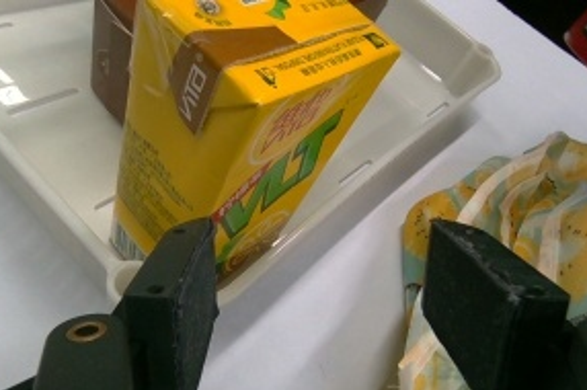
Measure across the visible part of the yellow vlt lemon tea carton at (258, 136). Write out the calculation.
Real size ≈ 7.0 cm
Opposite edges: (126, 122), (336, 145)
Size in the image = √((336 - 126)² + (145 - 122)²) = 211 px
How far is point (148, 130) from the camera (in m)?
0.121
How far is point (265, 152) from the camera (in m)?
0.121
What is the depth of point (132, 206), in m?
0.147
